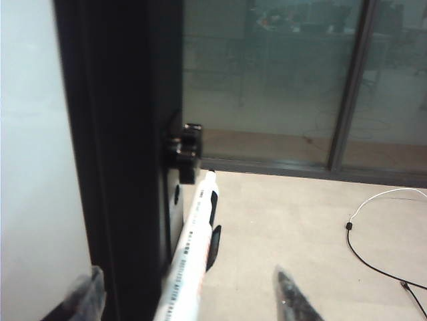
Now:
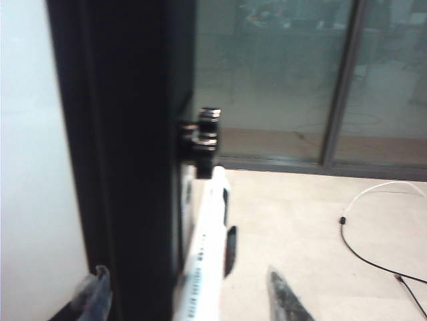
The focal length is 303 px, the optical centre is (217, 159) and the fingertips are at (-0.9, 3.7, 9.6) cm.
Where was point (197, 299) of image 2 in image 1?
[180, 285]
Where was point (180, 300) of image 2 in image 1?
[166, 286]
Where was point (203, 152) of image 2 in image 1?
[186, 161]
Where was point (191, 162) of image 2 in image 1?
[177, 170]
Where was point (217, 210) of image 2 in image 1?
[205, 211]
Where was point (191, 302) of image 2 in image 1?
[175, 288]
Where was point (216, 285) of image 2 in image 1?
[198, 274]
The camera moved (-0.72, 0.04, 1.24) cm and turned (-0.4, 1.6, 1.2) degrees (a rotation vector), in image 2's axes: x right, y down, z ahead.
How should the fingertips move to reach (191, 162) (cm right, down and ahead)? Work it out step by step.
In image 1: (177, 170)
Lens distortion: small, but the parallax is too slight for a reliable depth
Depth by eye ≈ 9.0 cm
Right of the camera = (x - centre x) * depth / focal length = (191 - 217) * 9.0 / 303 = -0.8 cm
Down from the camera = (y - centre y) * depth / focal length = (162 - 159) * 9.0 / 303 = 0.1 cm
Offset = (right, down, depth) - fingertips = (-0.8, 0.1, 9.0) - (-0.9, 3.7, 9.6) = (0.1, -3.6, -0.6) cm
Would the fingertips close on that exact spot? no
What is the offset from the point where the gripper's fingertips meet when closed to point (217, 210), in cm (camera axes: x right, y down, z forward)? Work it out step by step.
In image 1: (205, 211)
Lens distortion: small, but the parallax is too slight for a reliable depth
Depth by eye ≈ 13.1 cm
Right of the camera = (x - centre x) * depth / focal length = (217 - 217) * 13.1 / 303 = 0.0 cm
Down from the camera = (y - centre y) * depth / focal length = (210 - 159) * 13.1 / 303 = 2.2 cm
Offset = (right, down, depth) - fingertips = (0.0, 2.2, 13.1) - (-0.9, 3.7, 9.6) = (0.9, -1.5, 3.5) cm
Would the fingertips close on that exact spot? no
